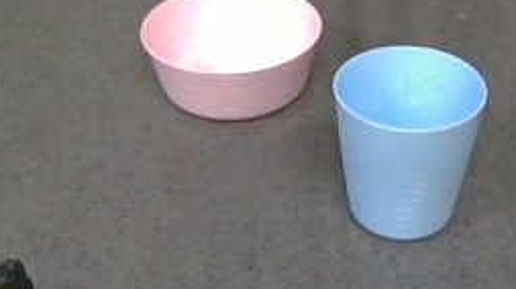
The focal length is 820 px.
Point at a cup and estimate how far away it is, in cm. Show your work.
Pixel: (413, 102)
Edges: (410, 47), (410, 239)
Size in the image = 239 − 47 = 192 px
Actual size ≈ 10.3 cm
Depth = focal length × actual size / size in the image = 820 × 10.3 / 192 = 44.0 cm
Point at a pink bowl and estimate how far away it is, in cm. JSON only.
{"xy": [231, 47], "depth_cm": 59.5}
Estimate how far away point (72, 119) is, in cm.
52.9
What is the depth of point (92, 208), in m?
0.455
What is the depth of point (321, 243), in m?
0.429
